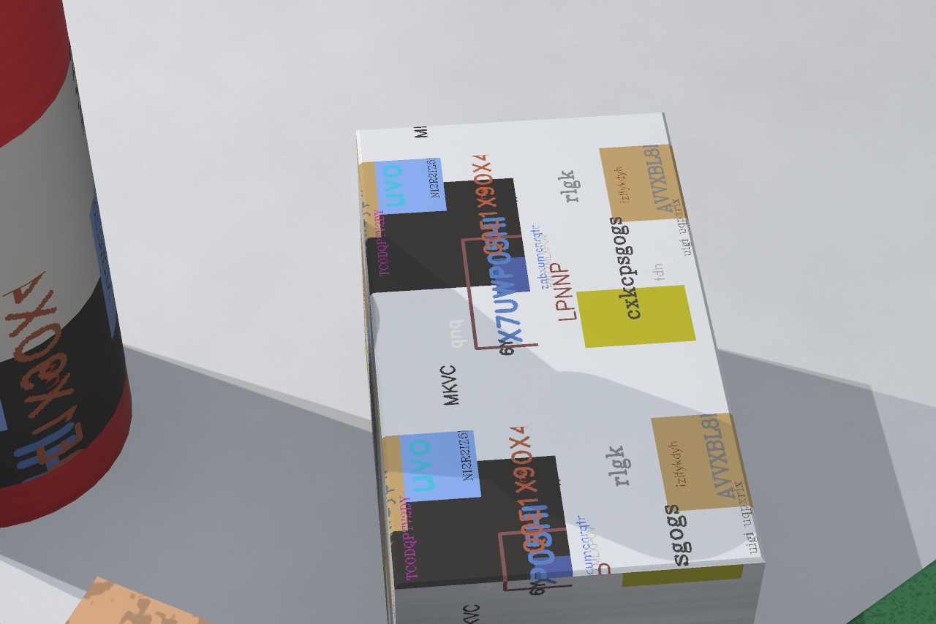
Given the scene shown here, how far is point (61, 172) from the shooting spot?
1.448ft

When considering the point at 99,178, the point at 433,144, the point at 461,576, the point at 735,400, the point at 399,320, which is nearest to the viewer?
the point at 461,576

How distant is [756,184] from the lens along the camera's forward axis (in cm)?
57.9

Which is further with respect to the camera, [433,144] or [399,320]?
[433,144]

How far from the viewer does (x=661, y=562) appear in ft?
1.324

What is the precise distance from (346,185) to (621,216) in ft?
0.435

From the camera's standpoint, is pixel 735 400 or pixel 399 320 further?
pixel 735 400

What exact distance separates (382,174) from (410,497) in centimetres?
8.9

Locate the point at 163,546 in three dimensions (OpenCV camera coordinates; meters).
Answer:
(-0.071, 0.055, 0.498)

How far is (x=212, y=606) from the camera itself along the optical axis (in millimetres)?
487

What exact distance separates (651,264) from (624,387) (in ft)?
0.115

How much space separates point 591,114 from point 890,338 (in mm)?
110

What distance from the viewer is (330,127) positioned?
59.3 cm

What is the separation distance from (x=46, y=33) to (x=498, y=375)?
0.371 feet

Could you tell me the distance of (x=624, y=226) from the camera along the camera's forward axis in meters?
0.462

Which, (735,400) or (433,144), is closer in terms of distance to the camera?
(433,144)

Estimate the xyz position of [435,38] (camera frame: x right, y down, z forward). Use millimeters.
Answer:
(-9, -80, 618)

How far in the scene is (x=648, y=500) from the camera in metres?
0.413

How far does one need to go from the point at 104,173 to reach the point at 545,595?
22.7 cm

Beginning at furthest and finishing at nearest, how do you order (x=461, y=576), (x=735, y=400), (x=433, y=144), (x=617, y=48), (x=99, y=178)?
(x=617, y=48) → (x=99, y=178) → (x=735, y=400) → (x=433, y=144) → (x=461, y=576)

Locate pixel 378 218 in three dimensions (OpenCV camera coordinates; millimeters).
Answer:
(-20, -20, 463)

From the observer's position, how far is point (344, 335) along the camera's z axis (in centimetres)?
54.2

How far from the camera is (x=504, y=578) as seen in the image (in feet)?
1.317
